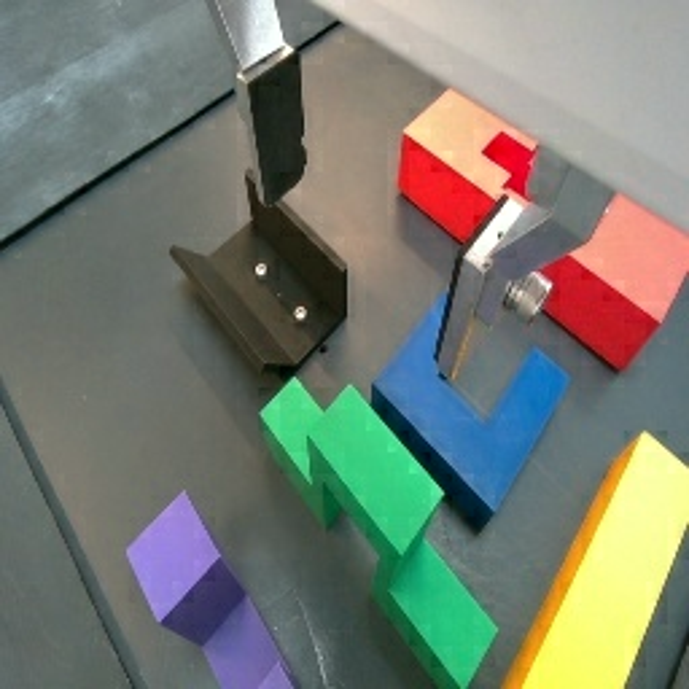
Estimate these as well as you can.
Operator: Measure how far point column 157, row 450 and the blue block located at column 469, row 445 are from each other. [cm] Return JSON.
Robot: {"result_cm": 22.1}
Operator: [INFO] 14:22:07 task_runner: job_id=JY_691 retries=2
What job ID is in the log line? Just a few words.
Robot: Job ID is JY_691.
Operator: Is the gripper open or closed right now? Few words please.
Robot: Open, fingers apart.
Operator: closer one? the spot located at column 267, row 286 / point column 359, row 100
Return JSON.
Robot: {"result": "spot located at column 267, row 286"}
Operator: Which is closer: point column 569, row 243, the blue block located at column 469, row 445? Return JSON.
Robot: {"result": "point column 569, row 243"}
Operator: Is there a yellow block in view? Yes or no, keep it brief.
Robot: Yes, there's a yellow one.
Operator: Determine whether point column 106, row 477 is located at a distance greater than 20 cm from the camera. Return JSON.
Robot: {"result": true}
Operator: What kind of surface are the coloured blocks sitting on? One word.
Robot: Table
